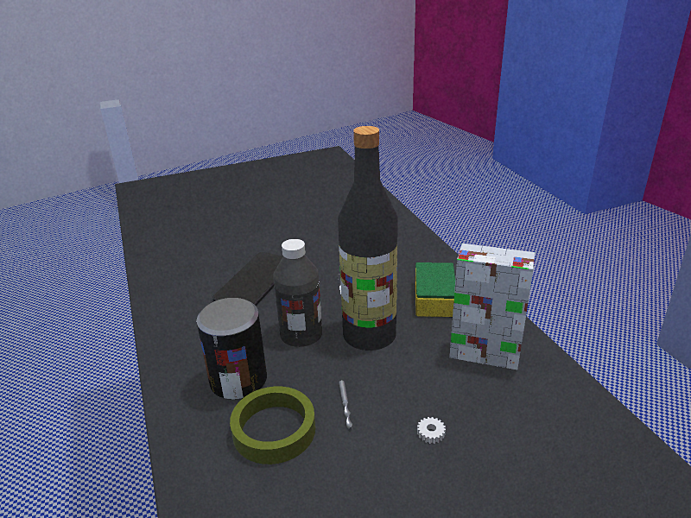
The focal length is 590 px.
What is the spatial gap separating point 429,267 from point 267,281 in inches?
10.29

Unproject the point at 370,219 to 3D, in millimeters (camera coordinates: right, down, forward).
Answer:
(31, -48, 712)

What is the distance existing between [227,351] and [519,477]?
353 millimetres

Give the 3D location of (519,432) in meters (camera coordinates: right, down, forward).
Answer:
(0.201, 0.200, 0.680)

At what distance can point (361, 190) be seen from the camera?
708 mm

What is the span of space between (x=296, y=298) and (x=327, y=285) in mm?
176

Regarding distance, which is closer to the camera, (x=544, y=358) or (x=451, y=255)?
(x=544, y=358)

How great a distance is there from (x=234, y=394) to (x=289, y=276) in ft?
0.539

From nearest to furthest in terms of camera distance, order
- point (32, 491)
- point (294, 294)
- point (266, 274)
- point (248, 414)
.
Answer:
point (248, 414) < point (294, 294) < point (266, 274) < point (32, 491)

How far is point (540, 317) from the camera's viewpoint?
223.4cm

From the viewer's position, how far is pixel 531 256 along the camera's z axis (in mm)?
709

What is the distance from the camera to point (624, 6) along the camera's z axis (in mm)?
2431

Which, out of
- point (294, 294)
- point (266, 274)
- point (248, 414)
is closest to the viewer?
point (248, 414)

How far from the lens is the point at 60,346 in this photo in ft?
7.150

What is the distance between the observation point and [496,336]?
0.750m

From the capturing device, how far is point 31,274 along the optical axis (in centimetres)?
262.1

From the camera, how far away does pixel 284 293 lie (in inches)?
30.70

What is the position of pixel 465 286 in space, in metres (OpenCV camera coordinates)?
(0.148, 0.034, 0.726)

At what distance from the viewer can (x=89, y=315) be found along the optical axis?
7.676ft

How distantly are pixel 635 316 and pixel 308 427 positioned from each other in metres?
1.925

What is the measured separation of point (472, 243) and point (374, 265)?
206.3 cm
